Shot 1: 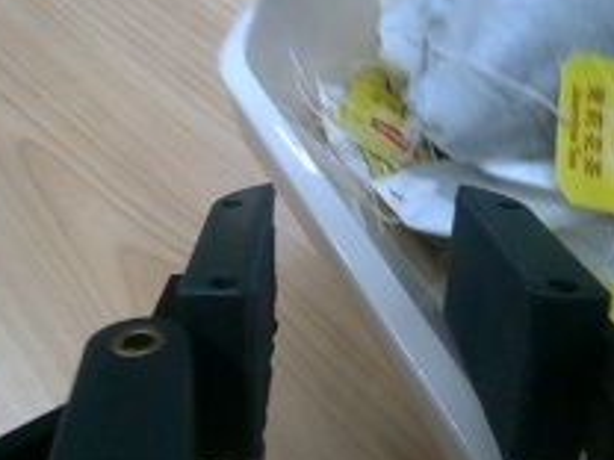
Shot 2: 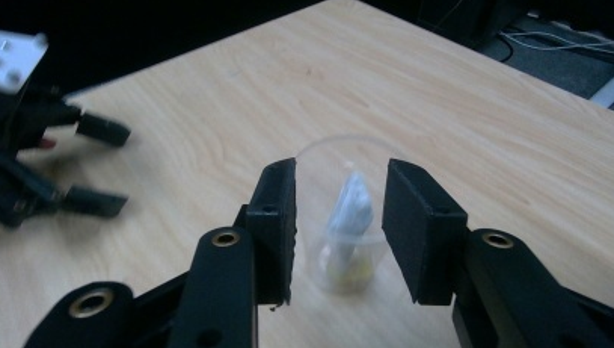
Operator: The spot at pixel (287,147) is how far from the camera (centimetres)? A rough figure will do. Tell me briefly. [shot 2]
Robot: Its depth is about 32 cm.
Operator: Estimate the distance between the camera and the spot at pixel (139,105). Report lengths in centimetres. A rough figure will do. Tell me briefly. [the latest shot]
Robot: It's 36 cm away.
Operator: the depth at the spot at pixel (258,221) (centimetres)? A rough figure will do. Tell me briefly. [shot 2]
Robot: About 7 cm from the camera.
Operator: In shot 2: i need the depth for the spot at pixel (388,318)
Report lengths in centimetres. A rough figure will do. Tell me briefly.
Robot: I'd say 22 cm.
